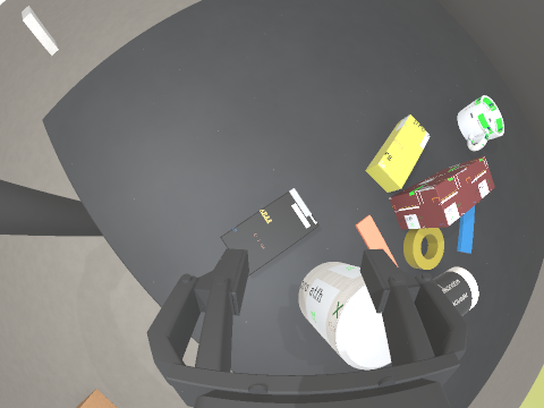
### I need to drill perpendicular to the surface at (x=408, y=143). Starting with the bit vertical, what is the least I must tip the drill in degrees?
0 deg

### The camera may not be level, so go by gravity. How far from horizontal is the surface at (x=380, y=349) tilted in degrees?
0 deg

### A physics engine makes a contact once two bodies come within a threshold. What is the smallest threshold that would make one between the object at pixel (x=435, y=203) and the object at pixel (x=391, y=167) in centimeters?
0.6 cm

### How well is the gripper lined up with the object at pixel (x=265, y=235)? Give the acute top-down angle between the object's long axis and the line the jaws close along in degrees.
35 deg

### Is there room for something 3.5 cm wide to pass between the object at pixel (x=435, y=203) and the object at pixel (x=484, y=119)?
yes

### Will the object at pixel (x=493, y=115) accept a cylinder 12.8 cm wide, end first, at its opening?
no

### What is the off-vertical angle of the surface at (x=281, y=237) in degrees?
90 deg

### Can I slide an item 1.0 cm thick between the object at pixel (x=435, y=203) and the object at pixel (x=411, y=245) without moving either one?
no

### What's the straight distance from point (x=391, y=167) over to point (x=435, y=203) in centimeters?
6.7 cm

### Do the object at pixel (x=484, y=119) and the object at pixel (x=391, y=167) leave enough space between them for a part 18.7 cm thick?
no

